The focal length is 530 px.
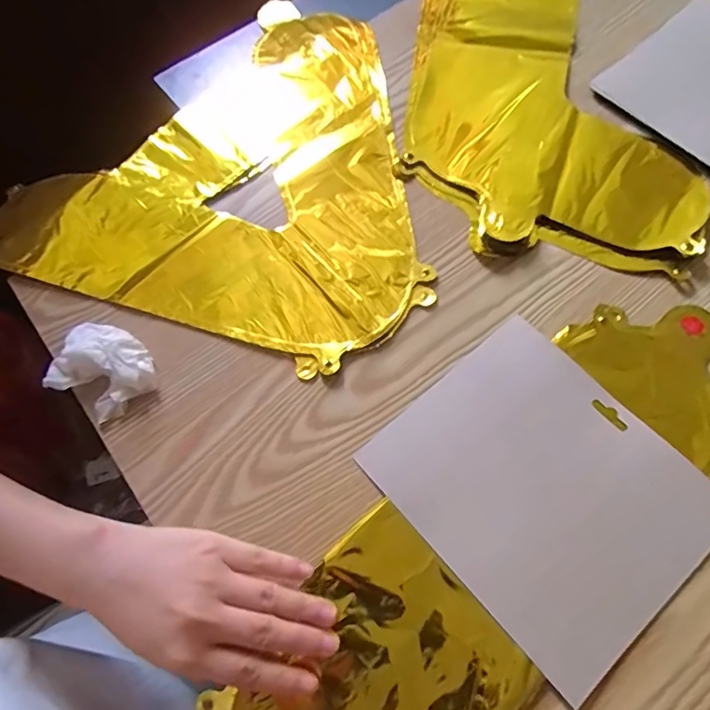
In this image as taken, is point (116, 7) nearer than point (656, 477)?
No

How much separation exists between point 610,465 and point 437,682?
0.177 metres

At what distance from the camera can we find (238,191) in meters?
0.466

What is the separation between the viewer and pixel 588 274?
41.8cm

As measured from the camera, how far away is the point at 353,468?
0.365 m

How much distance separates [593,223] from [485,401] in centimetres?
17.6

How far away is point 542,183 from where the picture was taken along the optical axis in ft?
1.456

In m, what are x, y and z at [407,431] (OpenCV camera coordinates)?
(0.037, 0.054, 0.375)

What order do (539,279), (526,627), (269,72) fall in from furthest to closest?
1. (269,72)
2. (539,279)
3. (526,627)

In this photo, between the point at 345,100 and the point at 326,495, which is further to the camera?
the point at 345,100

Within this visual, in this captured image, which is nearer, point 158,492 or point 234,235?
point 158,492

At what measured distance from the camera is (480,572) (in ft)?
1.102

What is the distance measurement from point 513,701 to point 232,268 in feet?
1.157

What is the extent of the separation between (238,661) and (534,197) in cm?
39.6

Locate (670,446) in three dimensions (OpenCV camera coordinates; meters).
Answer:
(0.214, 0.062, 0.359)

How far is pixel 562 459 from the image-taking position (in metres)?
0.363

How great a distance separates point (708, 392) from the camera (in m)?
0.372

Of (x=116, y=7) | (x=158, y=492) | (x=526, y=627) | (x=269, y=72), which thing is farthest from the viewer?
(x=116, y=7)

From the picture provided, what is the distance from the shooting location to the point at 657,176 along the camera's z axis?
0.441 m

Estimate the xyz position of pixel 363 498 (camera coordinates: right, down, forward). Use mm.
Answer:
(6, 97, 356)

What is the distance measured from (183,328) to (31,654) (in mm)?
230

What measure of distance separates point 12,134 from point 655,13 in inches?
30.52

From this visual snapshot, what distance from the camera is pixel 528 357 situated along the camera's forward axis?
39.2 centimetres
